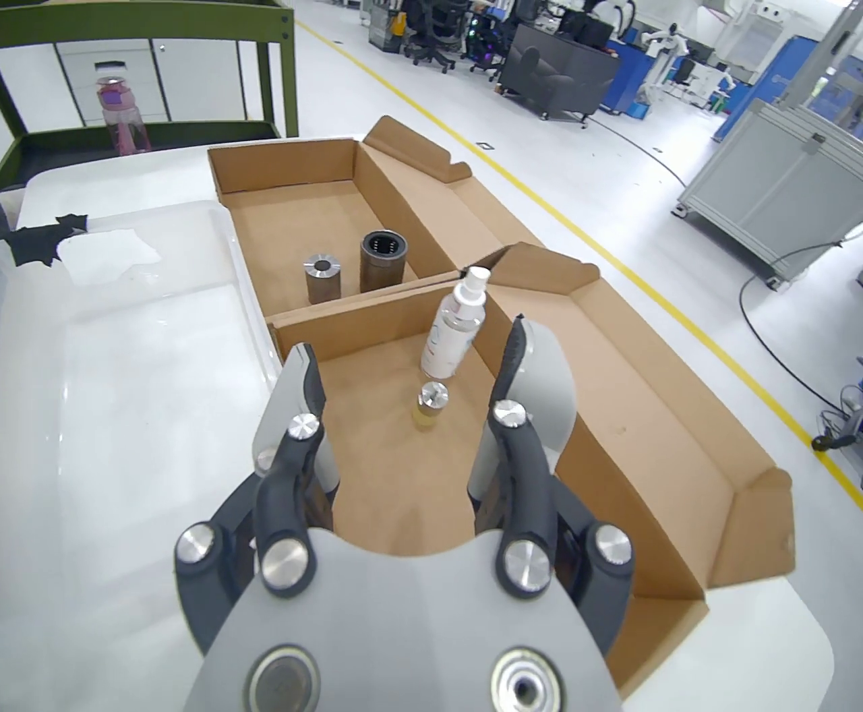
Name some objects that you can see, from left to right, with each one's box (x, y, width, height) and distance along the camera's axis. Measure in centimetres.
pink water bottle: [97, 76, 54, 79]; 65.6 cm
gray metal cabinet: [153, 38, 92, 83]; 149.6 cm
brown cardboard box: [210, 117, 584, 579]; 29.1 cm
silver metal cylinder: [303, 254, 38, 50]; 33.7 cm
silver metal cylinder: [360, 230, 48, 63]; 37.7 cm
black office chair: [403, 0, 68, 73]; 343.7 cm
silver metal cylinder: [417, 381, 32, 36]; 27.8 cm
clear spray bottle: [421, 266, 69, 114]; 26.5 cm
black office chair: [672, 56, 24, 30]; 472.2 cm

